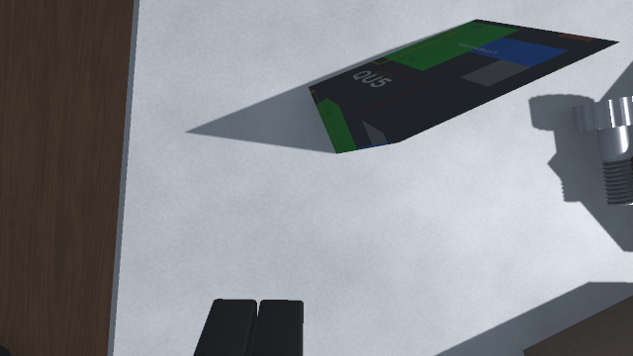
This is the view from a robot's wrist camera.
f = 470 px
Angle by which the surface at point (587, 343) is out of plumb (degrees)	0
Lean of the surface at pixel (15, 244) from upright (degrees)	90
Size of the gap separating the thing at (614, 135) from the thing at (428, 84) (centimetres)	2.7
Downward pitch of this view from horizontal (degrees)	76
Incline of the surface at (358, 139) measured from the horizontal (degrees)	90
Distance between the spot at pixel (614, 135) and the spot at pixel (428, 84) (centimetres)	8.5
